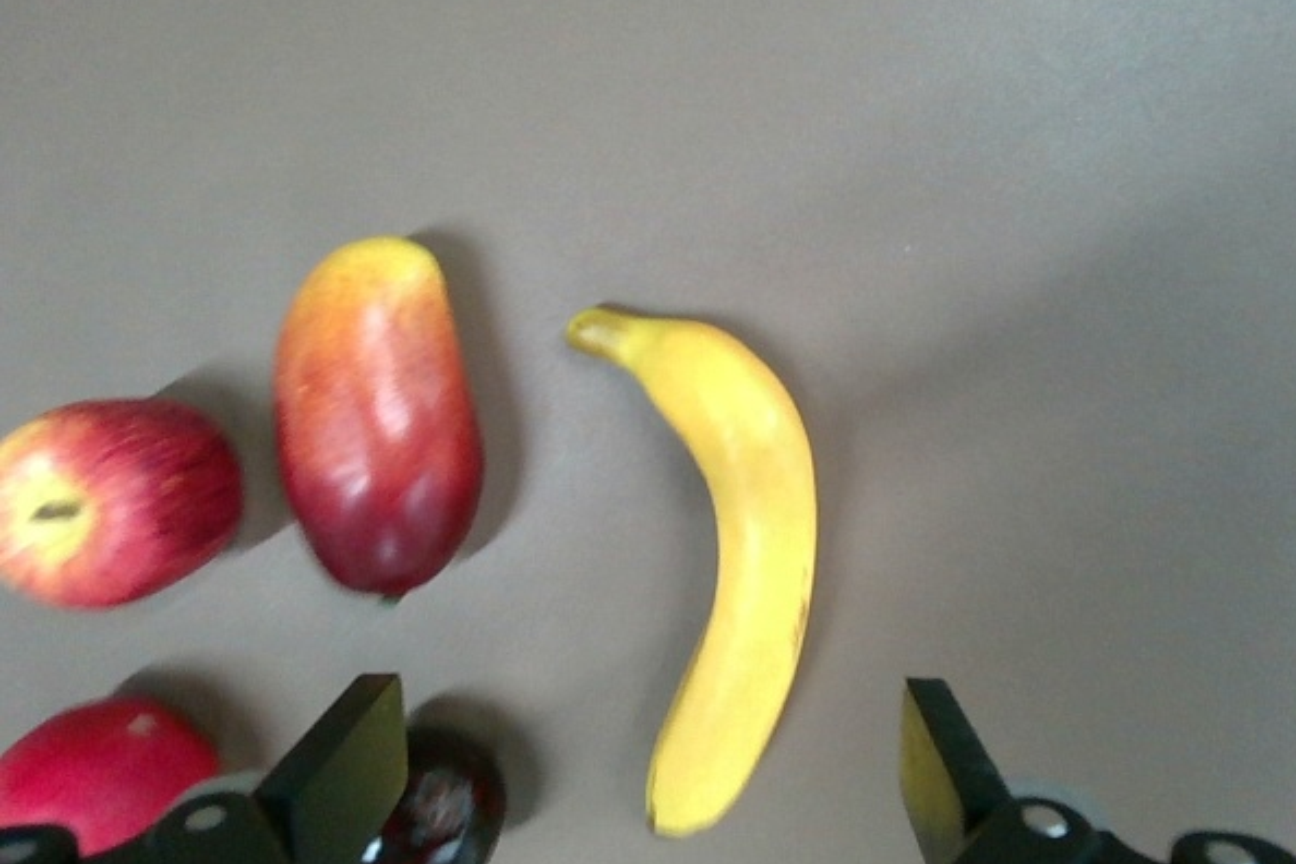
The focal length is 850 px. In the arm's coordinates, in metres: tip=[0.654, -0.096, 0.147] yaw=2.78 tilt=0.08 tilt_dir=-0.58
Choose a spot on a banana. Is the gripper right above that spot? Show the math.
Banana: pixel (742, 524)
Going straight down, the gripper lands at: (711, 540)
Error right in the picture ≈ 0.014 m
Error up in the picture ≈ 0.014 m
Picture right, in the arm's axes = (cos(yaw), sin(yaw)) = (cos(2.78), sin(2.78)) = (-0.935, 0.354)
Picture up, in the arm's axes = (-sin(yaw), cos(yaw)) = (-0.354, -0.935)
Move = error right × picture right + error up × picture up = 0.014 × (-0.935, 0.354) + 0.014 × (-0.354, -0.935) = (-0.018, -0.008) m
Target = tip + move = (0.654, -0.096) + (-0.018, -0.008) = (0.636, -0.104) m
Distance to move = √((-0.018)² + (-0.008)²) = 0.01970 m
Lined up (within 0.02 m)? 0.01970 < 0.02, so yes
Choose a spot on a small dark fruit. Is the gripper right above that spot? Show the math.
Small dark fruit: pixel (428, 814)
Going straight down, the gripper lands at: (711, 540)
Error right in the picture ≈ -0.094 m
Error up in the picture ≈ -0.083 m
Picture right, in the arm's axes = (cos(yaw), sin(yaw)) = (cos(2.78), sin(2.78)) = (-0.935, 0.354)
Picture up, in the arm's axes = (-sin(yaw), cos(yaw)) = (-0.354, -0.935)
Move = error right × picture right + error up × picture up = -0.094 × (-0.935, 0.354) + (-0.083) × (-0.354, -0.935) = (0.117, 0.044) m
Target = tip + move = (0.654, -0.096) + (0.117, 0.044) = (0.771, -0.052) m
Distance to move = √(0.117² + 0.044²) = 0.125 m
Lined up (within 0.02 m)? 0.125 ≥ 0.02, so no
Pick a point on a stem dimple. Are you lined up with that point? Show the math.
Stem dimple: pixel (57, 511)
Going straight down, the gripper lands at: (711, 540)
Error right in the picture ≈ -0.202 m
Error up in the picture ≈ 0.024 m
Picture right, in the arm's axes = (cos(yaw), sin(yaw)) = (cos(2.78), sin(2.78)) = (-0.935, 0.354)
Picture up, in the arm's axes = (-sin(yaw), cos(yaw)) = (-0.354, -0.935)
Move = error right × picture right + error up × picture up = -0.202 × (-0.935, 0.354) + 0.024 × (-0.354, -0.935) = (0.180, -0.094) m
Target = tip + move = (0.654, -0.096) + (0.180, -0.094) = (0.834, -0.190) m
Distance to move = √(0.180² + (-0.094)²) = 0.203 m
Lined up (within 0.02 m)? 0.203 ≥ 0.02, so no
